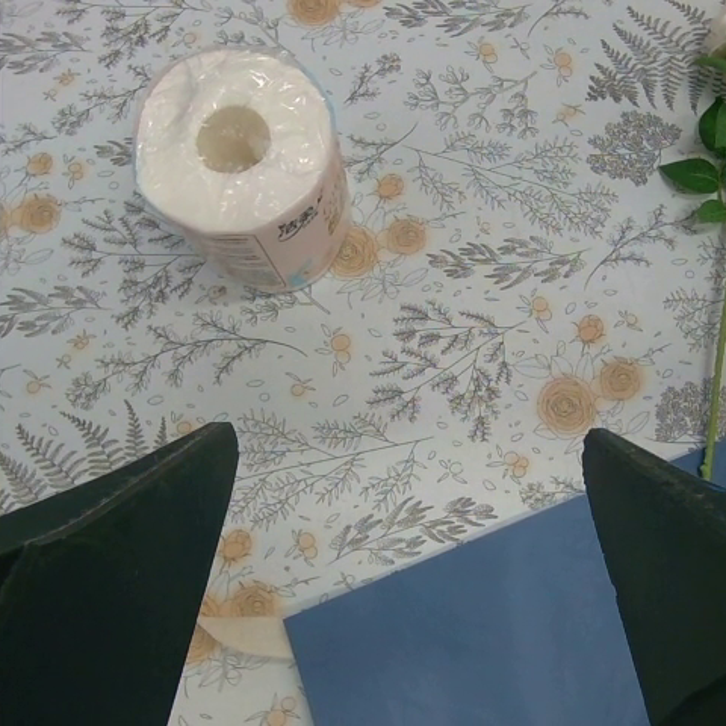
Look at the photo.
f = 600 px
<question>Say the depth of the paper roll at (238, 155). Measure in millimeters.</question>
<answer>317 mm</answer>
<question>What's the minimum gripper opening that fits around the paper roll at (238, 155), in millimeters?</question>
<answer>138 mm</answer>
